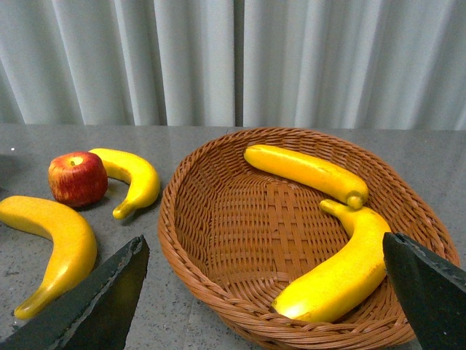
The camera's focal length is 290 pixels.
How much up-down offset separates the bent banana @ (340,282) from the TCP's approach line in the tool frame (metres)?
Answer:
down 0.109
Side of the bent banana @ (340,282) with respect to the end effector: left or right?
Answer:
right
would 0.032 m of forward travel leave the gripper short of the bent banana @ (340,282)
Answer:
Yes
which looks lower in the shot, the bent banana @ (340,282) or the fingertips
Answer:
The bent banana @ (340,282)
